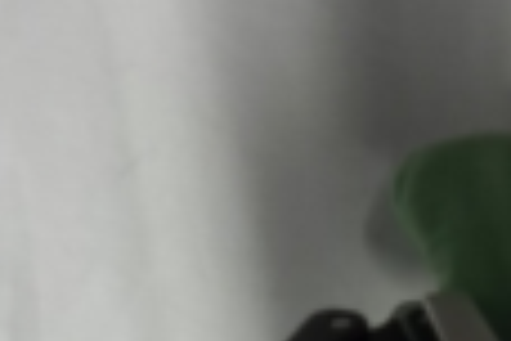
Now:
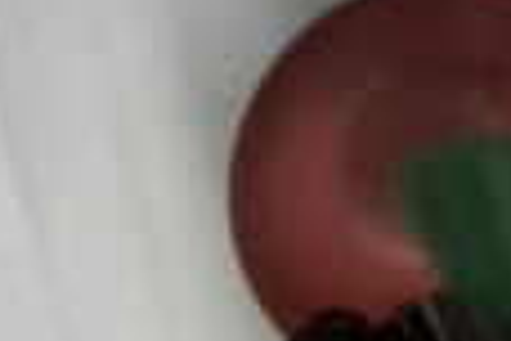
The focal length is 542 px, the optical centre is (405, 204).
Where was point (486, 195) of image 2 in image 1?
moved
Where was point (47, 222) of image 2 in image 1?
out of view
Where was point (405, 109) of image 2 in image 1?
out of view
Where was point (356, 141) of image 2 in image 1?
out of view
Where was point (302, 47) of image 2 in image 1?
out of view
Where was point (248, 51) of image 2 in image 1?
out of view
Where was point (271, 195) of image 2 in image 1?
out of view
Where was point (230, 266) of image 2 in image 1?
out of view
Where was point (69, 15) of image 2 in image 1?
out of view
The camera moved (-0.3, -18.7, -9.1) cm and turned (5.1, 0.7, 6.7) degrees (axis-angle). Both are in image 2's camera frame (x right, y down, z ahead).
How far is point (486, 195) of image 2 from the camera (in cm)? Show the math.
In image 1: it moved, so can't triangulate
Depth by eye ≈ 13.5 cm
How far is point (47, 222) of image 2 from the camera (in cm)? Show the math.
In image 1: out of view, so can't triangulate
Depth by eye ≈ 26.4 cm
